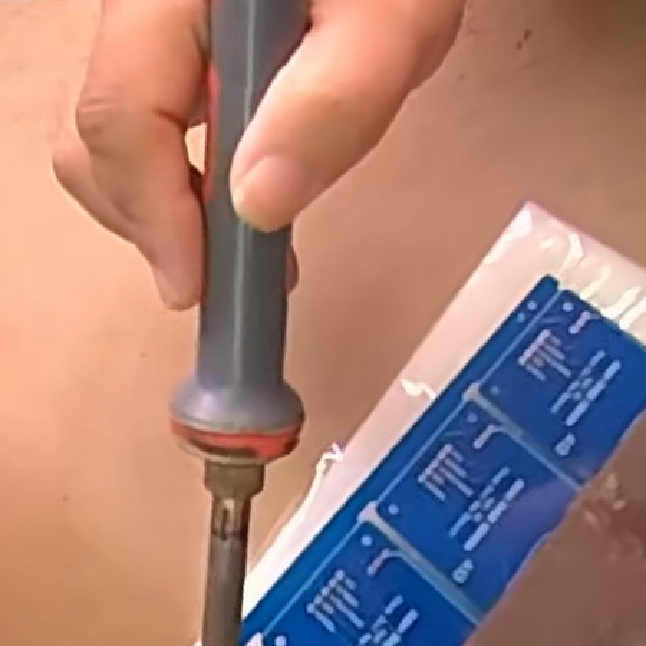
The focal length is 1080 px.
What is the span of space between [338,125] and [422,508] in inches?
4.64

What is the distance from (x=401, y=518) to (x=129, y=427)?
82mm

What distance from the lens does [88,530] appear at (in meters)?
0.297

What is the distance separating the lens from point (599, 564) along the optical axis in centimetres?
25.8

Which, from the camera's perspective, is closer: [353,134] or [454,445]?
[353,134]

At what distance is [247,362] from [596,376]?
11.0 cm

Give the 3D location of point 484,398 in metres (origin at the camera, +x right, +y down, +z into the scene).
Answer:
(0.041, 0.019, 0.289)

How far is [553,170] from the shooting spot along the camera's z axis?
0.339m

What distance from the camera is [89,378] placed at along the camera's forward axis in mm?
314

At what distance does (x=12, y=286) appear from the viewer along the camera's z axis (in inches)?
12.76

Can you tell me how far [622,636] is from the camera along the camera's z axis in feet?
0.831

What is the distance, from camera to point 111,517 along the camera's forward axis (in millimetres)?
299

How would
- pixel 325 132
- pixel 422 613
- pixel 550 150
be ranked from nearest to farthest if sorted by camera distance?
pixel 325 132 → pixel 422 613 → pixel 550 150

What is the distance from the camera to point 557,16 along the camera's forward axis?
1.168 ft

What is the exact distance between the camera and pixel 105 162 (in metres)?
0.206

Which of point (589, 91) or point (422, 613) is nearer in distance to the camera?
point (422, 613)

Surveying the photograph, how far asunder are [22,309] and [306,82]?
0.522 feet

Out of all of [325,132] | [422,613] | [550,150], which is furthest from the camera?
[550,150]

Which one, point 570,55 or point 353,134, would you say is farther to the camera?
point 570,55

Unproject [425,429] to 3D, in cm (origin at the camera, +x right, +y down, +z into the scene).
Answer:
(2.6, 2.7, 28.6)

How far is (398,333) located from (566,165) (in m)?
0.078

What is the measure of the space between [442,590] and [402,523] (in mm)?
18

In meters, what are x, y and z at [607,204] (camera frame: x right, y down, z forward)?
(0.087, -0.037, 0.335)
